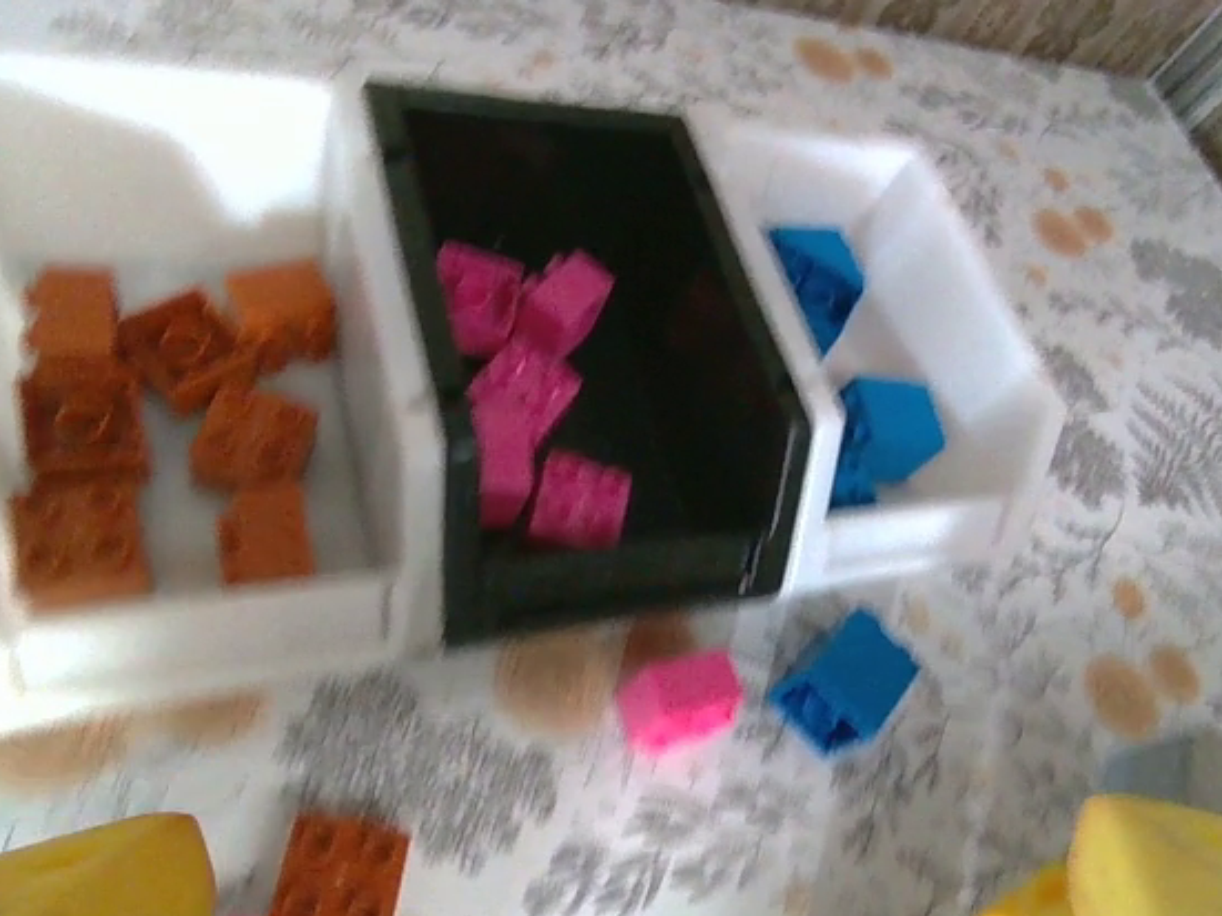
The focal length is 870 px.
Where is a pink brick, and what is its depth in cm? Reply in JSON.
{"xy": [582, 497], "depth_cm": 30.3}
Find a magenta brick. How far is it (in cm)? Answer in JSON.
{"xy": [686, 697], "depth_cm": 27.4}
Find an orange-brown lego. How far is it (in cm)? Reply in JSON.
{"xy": [340, 874], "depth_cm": 22.9}
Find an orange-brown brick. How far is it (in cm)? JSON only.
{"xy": [78, 548], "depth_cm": 24.0}
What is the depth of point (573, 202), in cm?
33.8
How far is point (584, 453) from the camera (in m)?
0.34
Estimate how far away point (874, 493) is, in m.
0.35
